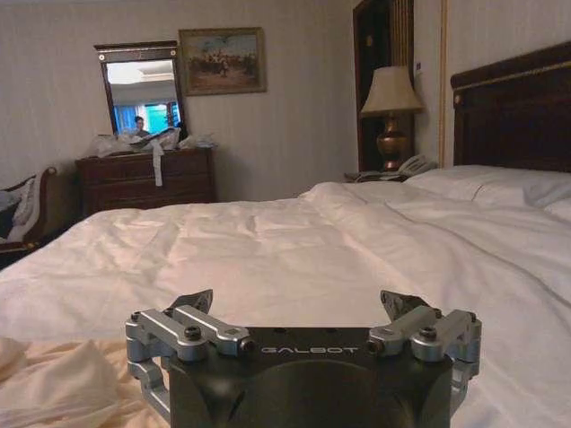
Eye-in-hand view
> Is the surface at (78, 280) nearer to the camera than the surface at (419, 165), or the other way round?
It's the surface at (78, 280).
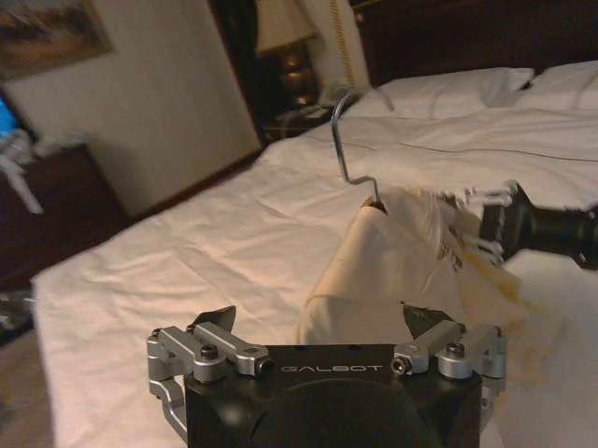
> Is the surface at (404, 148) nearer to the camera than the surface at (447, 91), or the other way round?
It's the surface at (404, 148).
